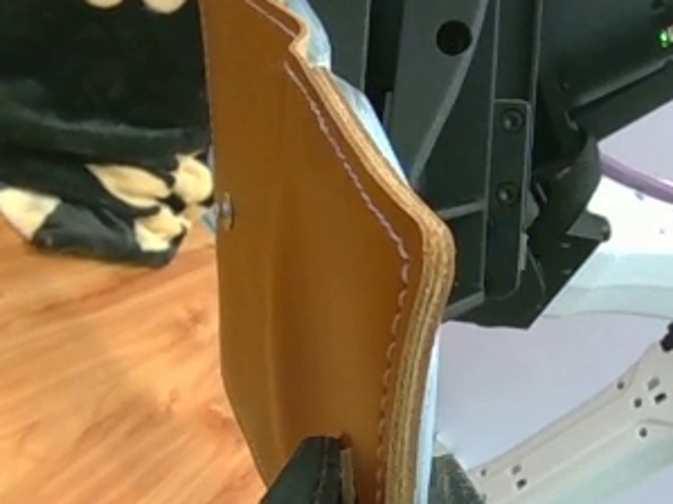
Is the camera more than 600 millimetres away from the spot at <656, 250>? True or false?
False.

Give me the direct distance from the spot at <422, 424> to the spot at <503, 435>.
Roughly 895 millimetres.

Determine whether the spot at <422, 424> is located at a distance greater than 80 millimetres from the camera. True or false?
True.

Going by depth from the camera, is the spot at <437, 66> the nearer one relative to the spot at <473, 437>? True or false?
True.

State how much farther from the camera the spot at <503, 435> is than the spot at <624, 122>.
Roughly 637 millimetres.

Guess how far the spot at <208, 203> is from the lens.
Roughly 868 millimetres.

